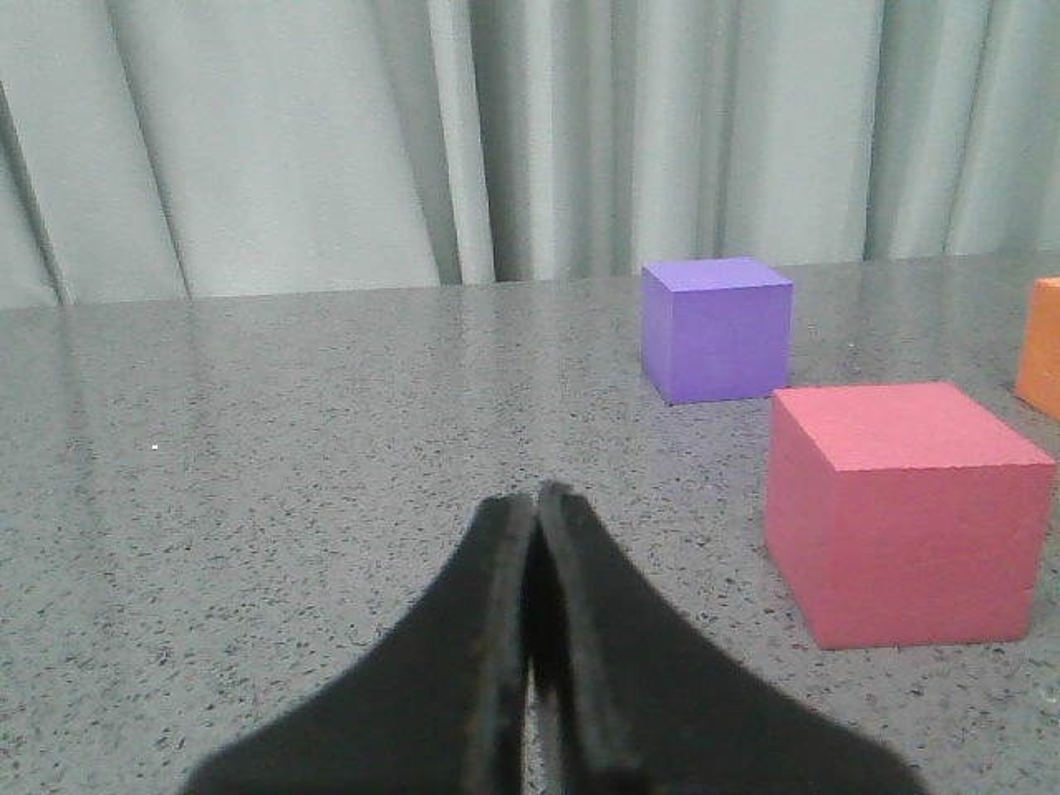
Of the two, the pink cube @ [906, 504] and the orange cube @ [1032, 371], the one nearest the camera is the pink cube.
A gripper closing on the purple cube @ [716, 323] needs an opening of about 0.079 meters.
